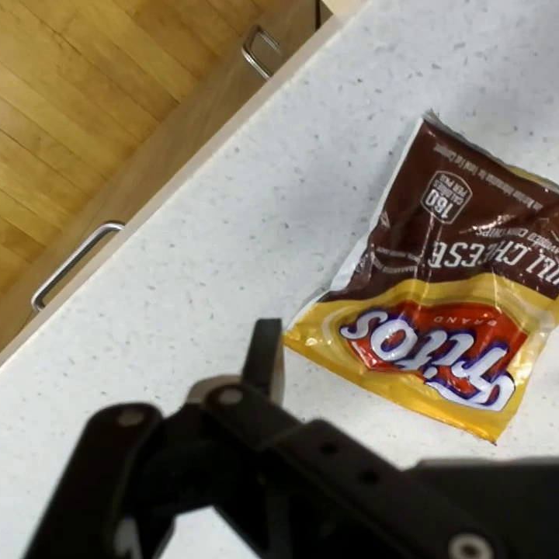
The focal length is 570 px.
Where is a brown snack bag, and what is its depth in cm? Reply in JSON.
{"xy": [484, 255], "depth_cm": 24.1}
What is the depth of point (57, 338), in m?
0.272
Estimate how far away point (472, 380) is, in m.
0.267
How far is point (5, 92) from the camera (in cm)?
105.3
